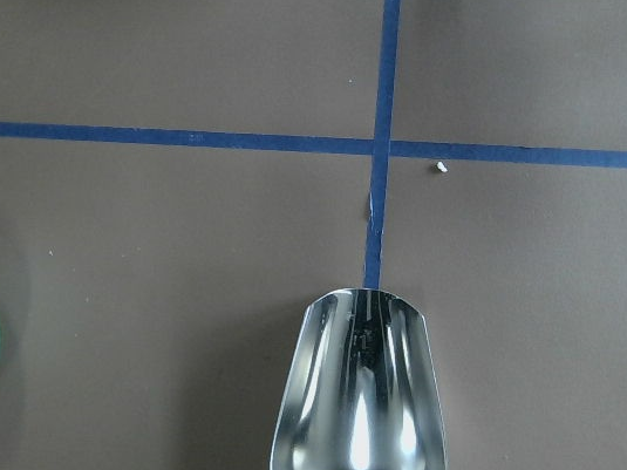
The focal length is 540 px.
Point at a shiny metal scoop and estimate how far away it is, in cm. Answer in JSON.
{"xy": [359, 449], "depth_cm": 31.4}
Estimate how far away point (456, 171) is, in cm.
33.8
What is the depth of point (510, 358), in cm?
33.2
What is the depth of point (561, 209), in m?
0.331
